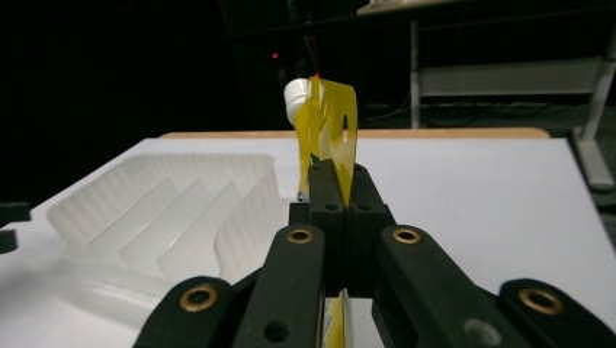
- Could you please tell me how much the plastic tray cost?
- I'm sorry, but I can't tell its price from a photo.
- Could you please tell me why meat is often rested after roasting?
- Resting helps the meat hold on to more of its juices when it is sliced.
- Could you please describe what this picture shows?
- A black robotic gripper holds a yellow, flexible-looking item with a white part behind it, above a white table with a translucent, divided plastic tray on the left.
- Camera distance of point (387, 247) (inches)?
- 2.7 inches
